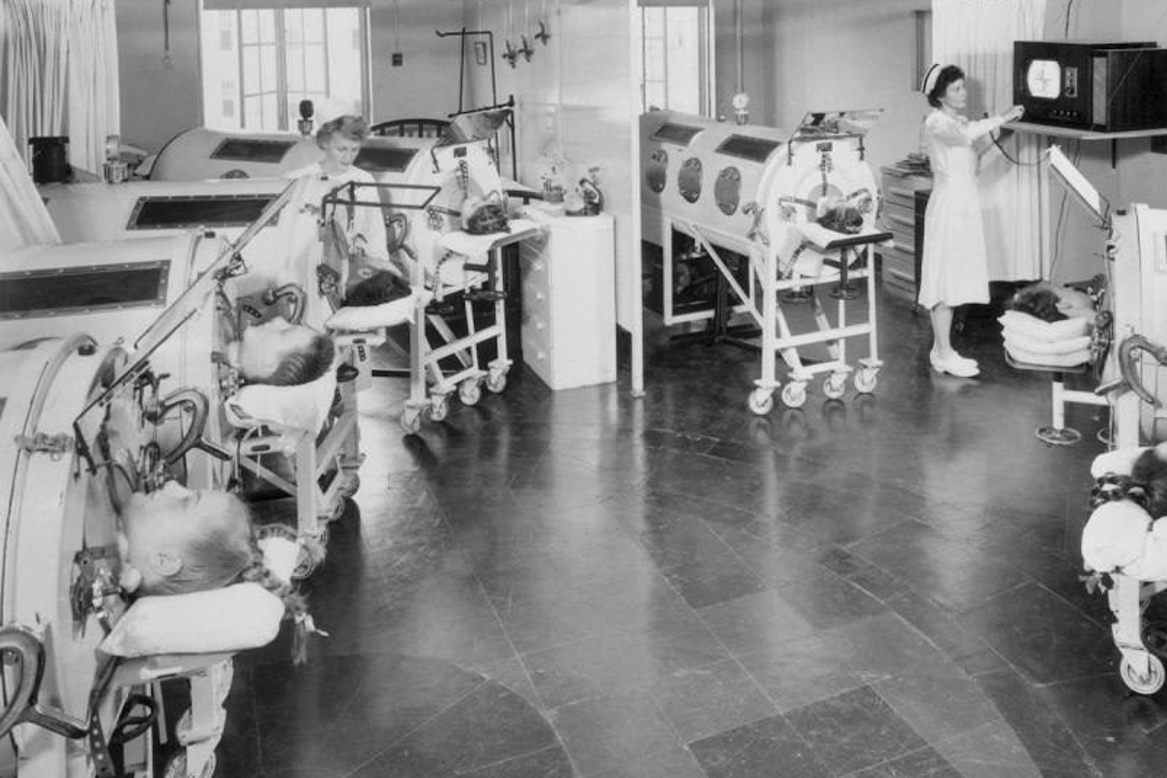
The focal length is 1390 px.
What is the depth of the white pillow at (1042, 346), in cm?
417.6
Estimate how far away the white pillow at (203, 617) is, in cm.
256.8
